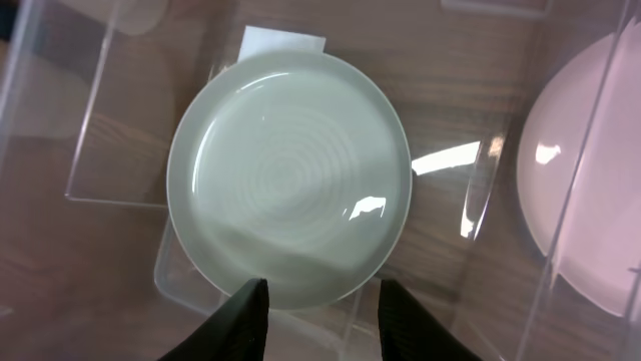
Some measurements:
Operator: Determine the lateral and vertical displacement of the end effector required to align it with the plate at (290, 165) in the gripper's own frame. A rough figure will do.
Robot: You'd move 2 cm left and 2 cm down.
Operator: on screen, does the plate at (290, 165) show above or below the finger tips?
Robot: The plate at (290, 165) appears above the finger tips in the picture.
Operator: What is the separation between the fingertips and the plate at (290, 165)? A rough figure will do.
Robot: Around 16 cm to the plate at (290, 165).
